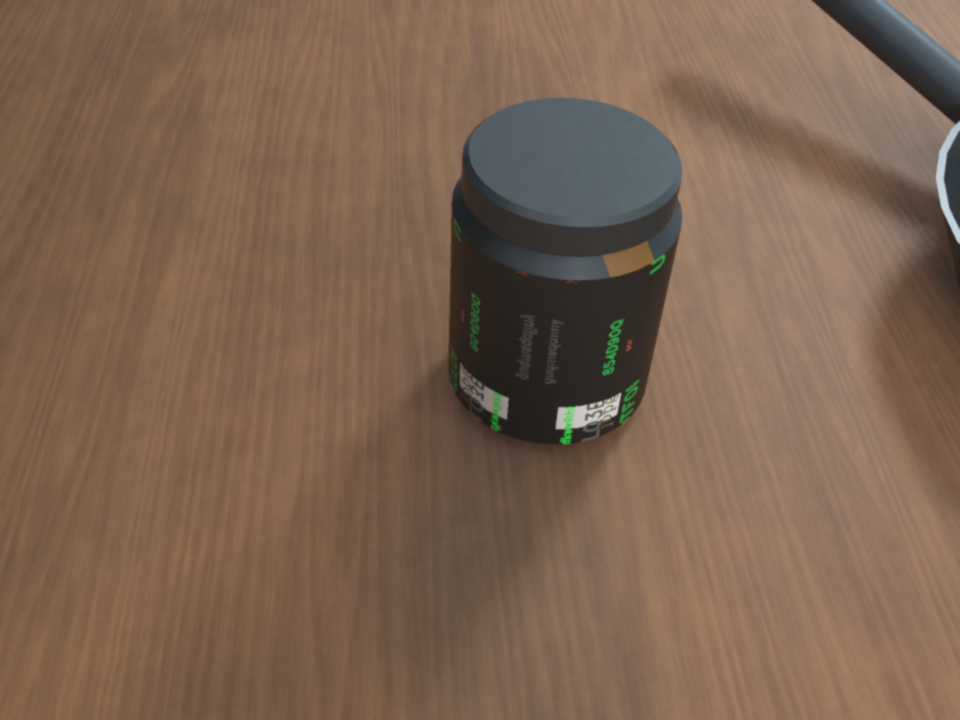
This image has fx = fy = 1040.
the jar breadth: 72 millimetres
measured depth of the jar: 316 millimetres
